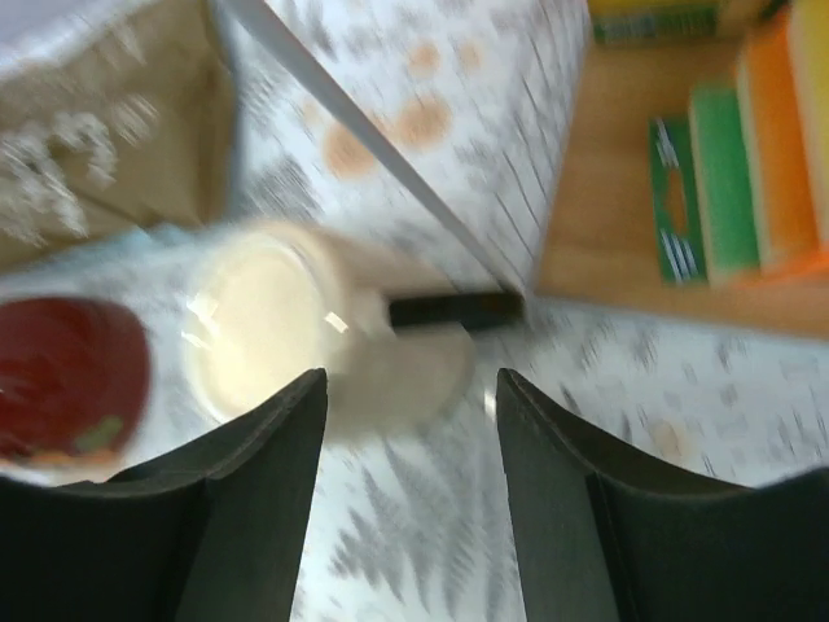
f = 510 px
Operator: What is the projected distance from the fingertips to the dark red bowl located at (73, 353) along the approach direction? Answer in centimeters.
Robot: ~8.3 cm
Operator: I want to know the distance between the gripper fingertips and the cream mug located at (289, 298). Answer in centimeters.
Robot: ~5.2 cm
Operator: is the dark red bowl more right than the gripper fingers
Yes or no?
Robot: no
